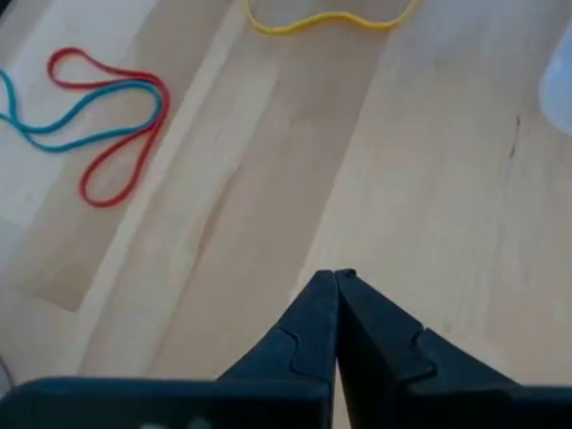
The spot at pixel (150, 320) is at a depth of 7.7 in.
The camera's distance to the spot at pixel (72, 287) comes out to 8.1 in.
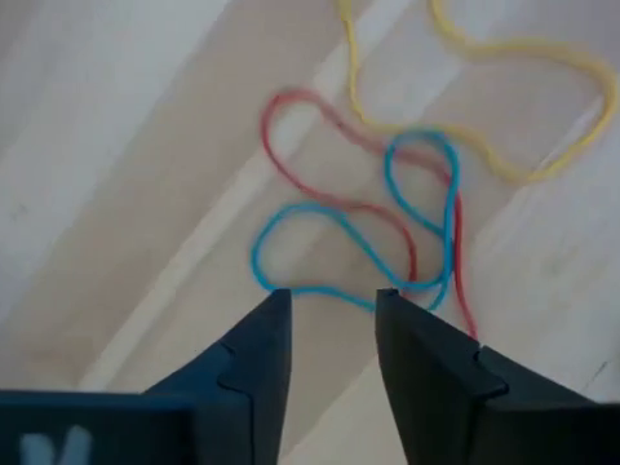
The spot at pixel (393, 380) is at a depth of 3.6 in.
The camera's distance to the spot at pixel (129, 328) comes out to 7.2 in.
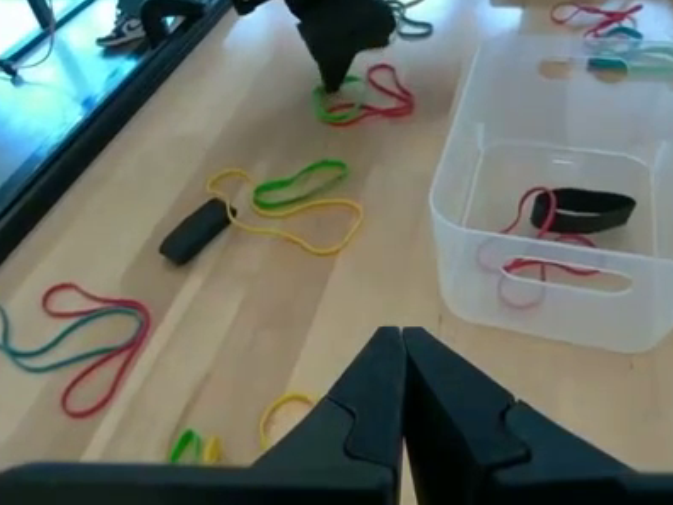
The spot at pixel (515, 310) is at a depth of 11.6 in.
The camera's distance to the spot at pixel (41, 233) comes out to 16.2 in.
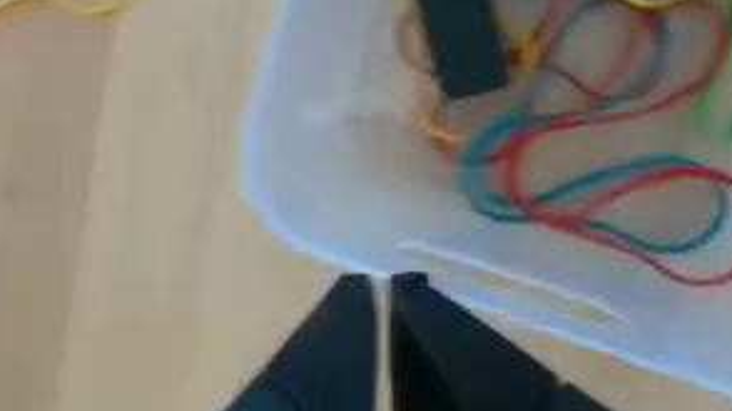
The spot at pixel (476, 103) is at a depth of 9.8 in.
The camera's distance to the spot at pixel (571, 150) comes out to 9.8 in.
